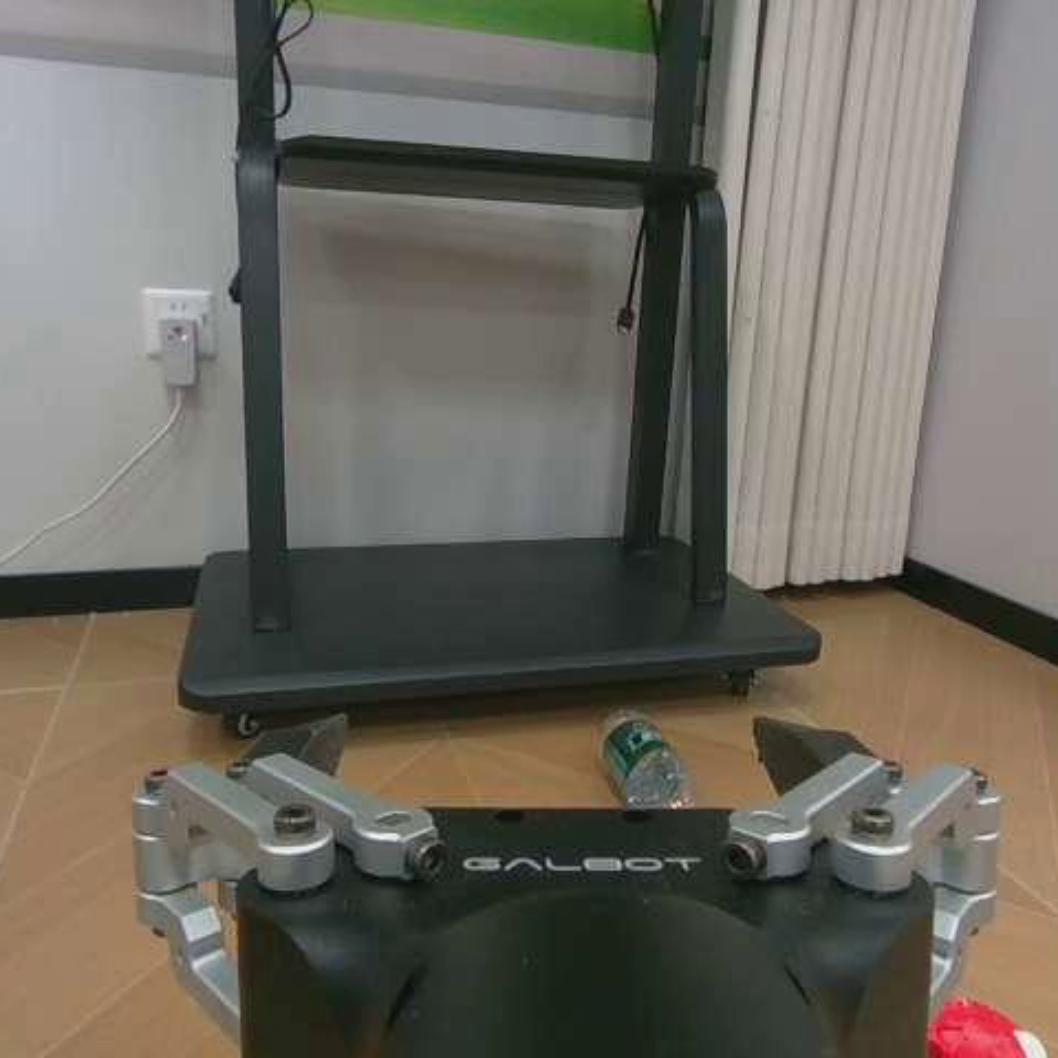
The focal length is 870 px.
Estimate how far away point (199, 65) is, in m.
1.04
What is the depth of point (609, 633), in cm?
96.0
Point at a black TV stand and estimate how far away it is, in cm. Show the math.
Position in the image: (322, 627)
Opposite edges: (403, 143), (503, 687)
Apparent size = √((503 - 403)² + (687 - 143)²) = 553 px
Physical size ≈ 55.2 cm
Distance from the camera = focal length · physical size / apparent size = 870 · 55.2 / 553 = 86.8 cm
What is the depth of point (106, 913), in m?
0.63
